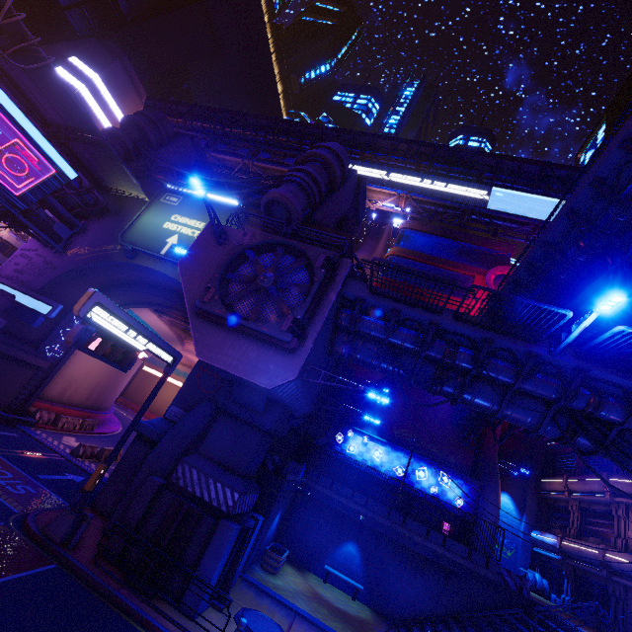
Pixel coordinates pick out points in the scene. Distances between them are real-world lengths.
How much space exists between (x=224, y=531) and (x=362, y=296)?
32.5 ft

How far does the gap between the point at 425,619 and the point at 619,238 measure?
17836 mm

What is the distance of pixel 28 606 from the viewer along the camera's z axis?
25.8ft

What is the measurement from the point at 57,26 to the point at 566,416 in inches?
3714

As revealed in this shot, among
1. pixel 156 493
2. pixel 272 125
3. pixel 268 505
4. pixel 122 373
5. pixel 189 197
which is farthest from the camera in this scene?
pixel 272 125

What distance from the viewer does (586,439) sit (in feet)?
38.6

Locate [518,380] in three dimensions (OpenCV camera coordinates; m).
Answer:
(7.49, 2.39, 11.66)

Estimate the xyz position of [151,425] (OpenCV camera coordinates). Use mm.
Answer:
(-8069, 5355, 15508)

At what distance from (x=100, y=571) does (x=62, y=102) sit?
2092 cm

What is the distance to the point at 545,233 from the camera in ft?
47.7

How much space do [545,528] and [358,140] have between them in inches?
1958

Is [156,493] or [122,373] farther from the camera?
[122,373]

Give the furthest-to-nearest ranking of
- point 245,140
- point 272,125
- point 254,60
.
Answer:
point 254,60 → point 245,140 → point 272,125

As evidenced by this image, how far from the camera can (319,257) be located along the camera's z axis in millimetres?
12250

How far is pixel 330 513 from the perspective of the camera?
20672mm

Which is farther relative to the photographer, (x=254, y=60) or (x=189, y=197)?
(x=254, y=60)

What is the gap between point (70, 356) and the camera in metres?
25.3

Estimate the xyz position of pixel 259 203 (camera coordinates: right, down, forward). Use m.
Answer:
(-4.19, -8.28, 23.34)

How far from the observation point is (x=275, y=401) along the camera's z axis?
13.5 metres

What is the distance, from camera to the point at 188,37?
6419cm

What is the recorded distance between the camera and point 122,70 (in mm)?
43781

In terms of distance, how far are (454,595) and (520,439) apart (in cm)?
1992

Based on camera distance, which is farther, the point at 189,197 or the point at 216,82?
the point at 216,82
